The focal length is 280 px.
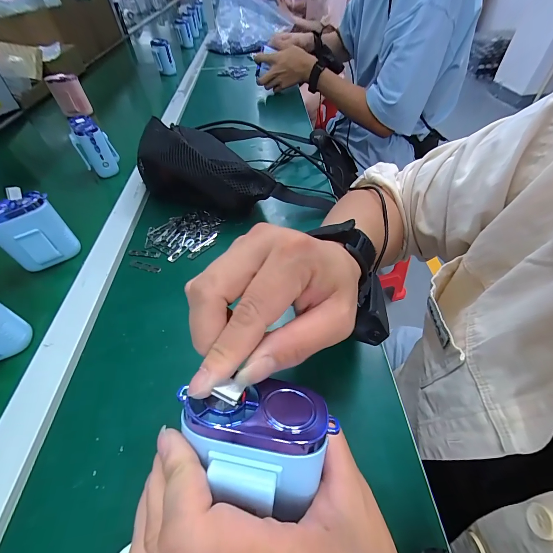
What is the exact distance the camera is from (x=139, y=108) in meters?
1.215

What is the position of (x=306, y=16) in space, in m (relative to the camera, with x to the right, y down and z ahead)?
(0.144, -1.258, 1.366)

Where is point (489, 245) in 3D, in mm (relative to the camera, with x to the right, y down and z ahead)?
(162, -24, 215)

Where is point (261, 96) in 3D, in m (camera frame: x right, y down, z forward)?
(-0.041, -0.475, 0.747)

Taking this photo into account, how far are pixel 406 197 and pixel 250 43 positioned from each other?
1.068 metres

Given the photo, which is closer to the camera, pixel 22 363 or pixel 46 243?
pixel 22 363

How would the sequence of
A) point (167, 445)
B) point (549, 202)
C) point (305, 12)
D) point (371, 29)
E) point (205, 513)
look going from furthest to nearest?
point (305, 12)
point (371, 29)
point (549, 202)
point (167, 445)
point (205, 513)

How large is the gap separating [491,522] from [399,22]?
72.4cm

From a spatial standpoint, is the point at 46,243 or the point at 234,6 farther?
the point at 234,6

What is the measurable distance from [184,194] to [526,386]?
436 millimetres

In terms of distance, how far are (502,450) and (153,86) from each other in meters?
1.305

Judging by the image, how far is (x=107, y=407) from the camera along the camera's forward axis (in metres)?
0.246

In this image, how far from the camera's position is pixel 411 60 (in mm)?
527

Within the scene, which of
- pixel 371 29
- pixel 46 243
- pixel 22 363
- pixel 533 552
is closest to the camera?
pixel 533 552

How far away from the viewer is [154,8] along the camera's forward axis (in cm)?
207.2

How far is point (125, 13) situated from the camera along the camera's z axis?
1.619 metres

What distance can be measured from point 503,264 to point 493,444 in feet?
0.406

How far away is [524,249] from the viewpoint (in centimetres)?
19.6

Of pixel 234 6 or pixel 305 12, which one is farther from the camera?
pixel 305 12

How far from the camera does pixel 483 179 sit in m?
0.220

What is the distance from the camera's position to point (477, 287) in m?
0.242

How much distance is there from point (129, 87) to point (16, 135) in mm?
566

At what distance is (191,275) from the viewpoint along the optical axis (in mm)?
344
